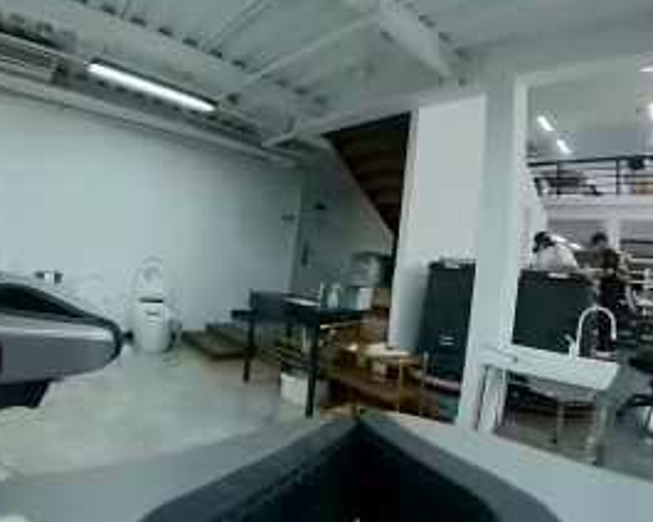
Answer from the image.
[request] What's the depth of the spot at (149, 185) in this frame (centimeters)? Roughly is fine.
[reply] 437 cm
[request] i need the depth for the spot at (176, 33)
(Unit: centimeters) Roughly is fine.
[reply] 268 cm
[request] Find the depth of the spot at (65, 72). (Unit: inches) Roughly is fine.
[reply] 139 in
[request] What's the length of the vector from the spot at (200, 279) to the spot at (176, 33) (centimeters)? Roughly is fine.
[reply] 309 cm
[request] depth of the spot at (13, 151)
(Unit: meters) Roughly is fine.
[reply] 3.36 m
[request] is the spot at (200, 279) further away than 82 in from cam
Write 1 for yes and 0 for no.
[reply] 1
